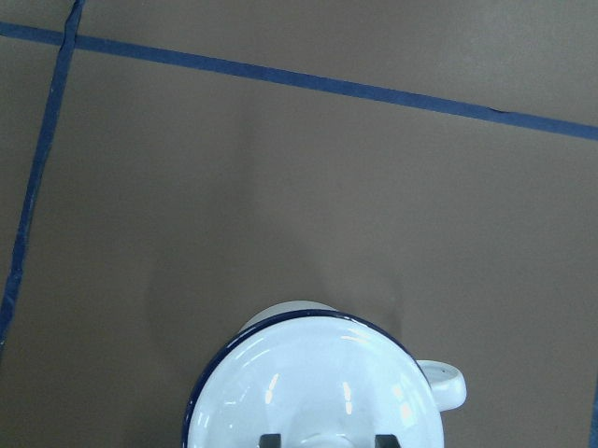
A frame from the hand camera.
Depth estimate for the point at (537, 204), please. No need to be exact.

Its depth is about 12 in.

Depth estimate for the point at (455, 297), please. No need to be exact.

Its depth is about 12 in.

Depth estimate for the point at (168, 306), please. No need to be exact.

Its depth is about 11 in.

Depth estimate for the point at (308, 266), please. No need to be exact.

Its depth is about 11 in.

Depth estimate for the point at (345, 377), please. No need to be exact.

Its depth is about 7 in.

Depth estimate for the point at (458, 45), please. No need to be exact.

Its depth is about 12 in.

